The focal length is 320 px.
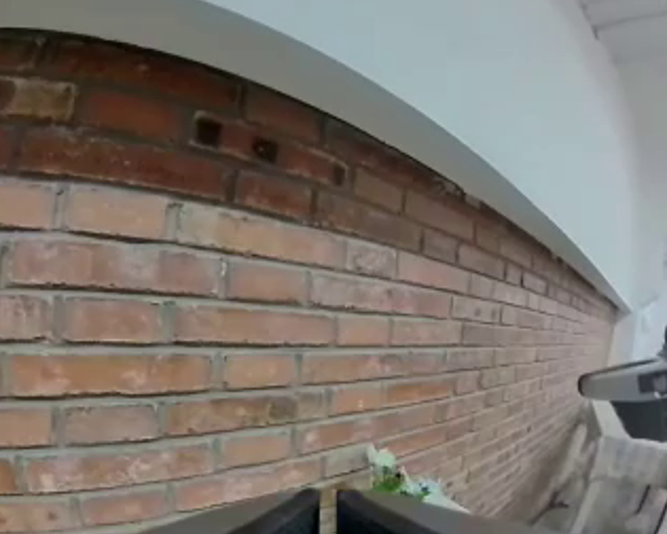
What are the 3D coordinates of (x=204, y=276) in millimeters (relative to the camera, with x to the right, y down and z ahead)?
(-154, 8, 369)

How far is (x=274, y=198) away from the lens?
1.403 feet

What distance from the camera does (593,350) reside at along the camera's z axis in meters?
1.738

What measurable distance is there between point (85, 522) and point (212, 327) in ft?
0.997

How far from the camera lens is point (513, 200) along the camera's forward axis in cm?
61.4

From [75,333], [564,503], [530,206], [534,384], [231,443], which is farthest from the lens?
[564,503]

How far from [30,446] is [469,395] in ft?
2.833

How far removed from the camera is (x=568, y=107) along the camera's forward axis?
2.698ft

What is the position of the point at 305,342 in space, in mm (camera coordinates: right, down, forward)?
(-40, 108, 450)

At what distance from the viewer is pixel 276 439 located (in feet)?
1.360

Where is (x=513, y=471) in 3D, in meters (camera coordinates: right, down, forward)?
(0.730, 0.769, 1.002)

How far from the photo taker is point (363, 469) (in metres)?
0.516

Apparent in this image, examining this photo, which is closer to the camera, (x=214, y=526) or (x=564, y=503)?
(x=214, y=526)

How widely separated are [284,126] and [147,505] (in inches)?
21.31

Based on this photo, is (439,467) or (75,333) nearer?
(75,333)

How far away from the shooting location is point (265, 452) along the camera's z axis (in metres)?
0.402

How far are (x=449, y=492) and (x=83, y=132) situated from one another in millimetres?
1060

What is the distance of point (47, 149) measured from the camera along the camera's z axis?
269 mm

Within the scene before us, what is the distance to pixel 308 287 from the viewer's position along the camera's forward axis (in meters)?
0.456

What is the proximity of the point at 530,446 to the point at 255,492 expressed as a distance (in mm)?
1257

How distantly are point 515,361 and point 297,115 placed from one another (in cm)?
91.4

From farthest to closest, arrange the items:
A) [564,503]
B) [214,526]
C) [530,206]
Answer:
[564,503] → [530,206] → [214,526]

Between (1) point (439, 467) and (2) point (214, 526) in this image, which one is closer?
(2) point (214, 526)
